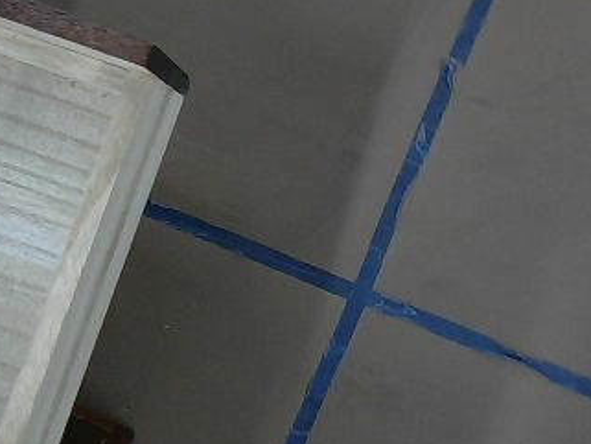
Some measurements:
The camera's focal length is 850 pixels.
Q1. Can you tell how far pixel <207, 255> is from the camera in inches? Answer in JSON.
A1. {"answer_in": 18.4}

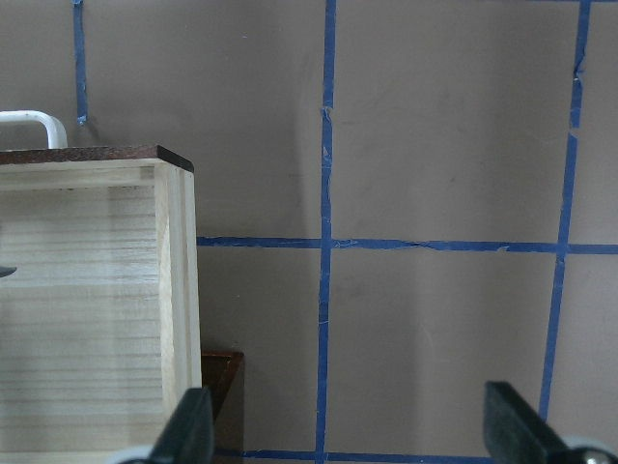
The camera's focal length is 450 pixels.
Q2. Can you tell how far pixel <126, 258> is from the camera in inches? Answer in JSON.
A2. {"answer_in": 13.9}

